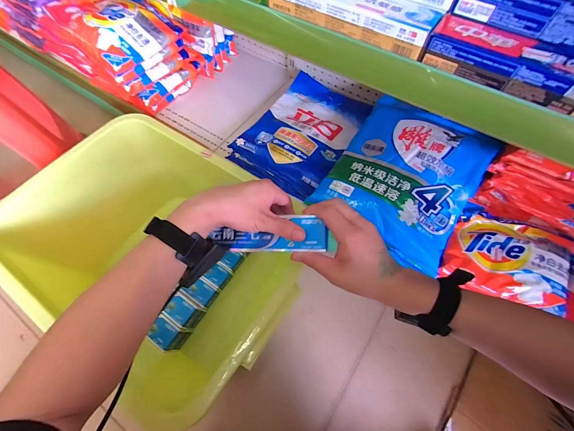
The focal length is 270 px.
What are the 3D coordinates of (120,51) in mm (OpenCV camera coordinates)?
(-410, -403, 654)

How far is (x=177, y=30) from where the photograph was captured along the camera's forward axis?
2.318 feet

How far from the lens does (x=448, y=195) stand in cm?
50.7

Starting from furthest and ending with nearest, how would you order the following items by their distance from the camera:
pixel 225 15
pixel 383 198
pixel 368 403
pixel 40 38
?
pixel 225 15 → pixel 40 38 → pixel 368 403 → pixel 383 198

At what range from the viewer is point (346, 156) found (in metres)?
0.555

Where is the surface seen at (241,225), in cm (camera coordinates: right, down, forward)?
(-5.7, 1.2, 33.5)

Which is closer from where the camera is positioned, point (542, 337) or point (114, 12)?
point (542, 337)

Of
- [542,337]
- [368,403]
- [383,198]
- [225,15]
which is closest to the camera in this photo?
[542,337]

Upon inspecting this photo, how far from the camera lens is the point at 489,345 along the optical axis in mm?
270

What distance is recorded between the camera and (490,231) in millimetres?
500

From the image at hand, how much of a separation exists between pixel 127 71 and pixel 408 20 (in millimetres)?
661

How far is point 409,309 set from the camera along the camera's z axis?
30.3cm

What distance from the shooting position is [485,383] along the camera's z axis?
0.537m

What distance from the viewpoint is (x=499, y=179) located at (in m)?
0.518

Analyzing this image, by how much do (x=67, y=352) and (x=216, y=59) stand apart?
0.846 m

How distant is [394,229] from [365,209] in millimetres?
63

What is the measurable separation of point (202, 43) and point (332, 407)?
973 mm

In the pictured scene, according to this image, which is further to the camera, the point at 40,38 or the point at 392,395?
the point at 40,38

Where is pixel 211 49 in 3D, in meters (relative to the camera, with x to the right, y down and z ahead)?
(-0.222, -0.483, 0.777)

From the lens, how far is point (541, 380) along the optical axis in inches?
9.97

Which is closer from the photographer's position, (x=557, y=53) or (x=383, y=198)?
(x=557, y=53)

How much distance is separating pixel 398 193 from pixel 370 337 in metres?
0.341

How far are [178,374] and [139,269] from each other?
400mm
